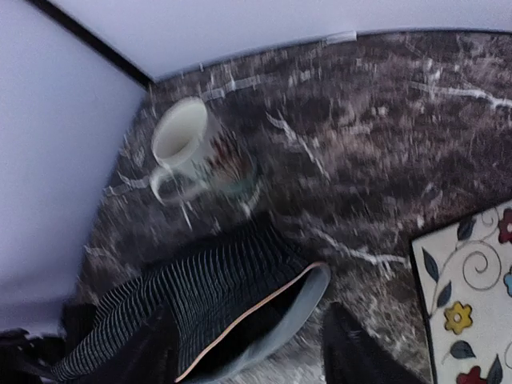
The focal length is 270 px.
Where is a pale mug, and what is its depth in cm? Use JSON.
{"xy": [193, 146], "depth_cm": 30.4}
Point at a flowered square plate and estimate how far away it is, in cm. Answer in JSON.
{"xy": [461, 260], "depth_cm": 22.3}
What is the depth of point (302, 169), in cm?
37.8
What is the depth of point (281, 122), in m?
0.430
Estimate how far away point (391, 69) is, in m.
0.355
